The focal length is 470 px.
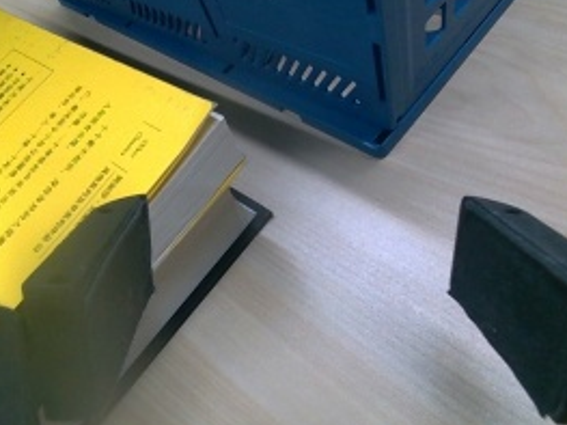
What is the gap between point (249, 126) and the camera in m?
0.20

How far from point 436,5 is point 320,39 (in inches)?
1.52

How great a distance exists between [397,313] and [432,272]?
1.7 centimetres

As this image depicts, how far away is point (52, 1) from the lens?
0.30m

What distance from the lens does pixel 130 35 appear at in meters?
0.25

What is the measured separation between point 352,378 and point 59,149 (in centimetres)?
11.0

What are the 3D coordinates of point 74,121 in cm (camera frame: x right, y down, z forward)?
(-6.5, -2.8, 14.0)

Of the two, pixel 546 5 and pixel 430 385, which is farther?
pixel 546 5

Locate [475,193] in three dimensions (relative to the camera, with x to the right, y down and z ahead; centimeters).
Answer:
(6.3, -0.7, 15.7)

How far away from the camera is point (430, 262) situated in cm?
15.0

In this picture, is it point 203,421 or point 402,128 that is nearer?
point 203,421

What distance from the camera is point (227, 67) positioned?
0.691ft

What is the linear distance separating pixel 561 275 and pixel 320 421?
87mm

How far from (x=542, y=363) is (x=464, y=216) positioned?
3.0cm

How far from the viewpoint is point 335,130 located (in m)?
0.18

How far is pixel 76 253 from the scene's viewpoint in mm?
74

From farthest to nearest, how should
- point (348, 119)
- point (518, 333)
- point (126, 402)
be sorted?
1. point (348, 119)
2. point (126, 402)
3. point (518, 333)

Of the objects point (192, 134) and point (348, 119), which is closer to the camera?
point (192, 134)

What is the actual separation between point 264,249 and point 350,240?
0.100ft

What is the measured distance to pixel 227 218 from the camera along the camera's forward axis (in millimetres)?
175

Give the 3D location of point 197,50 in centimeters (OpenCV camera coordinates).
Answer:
(-4.1, -7.8, 22.0)

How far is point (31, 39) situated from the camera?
0.17 meters

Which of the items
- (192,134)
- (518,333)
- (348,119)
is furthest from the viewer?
(348,119)
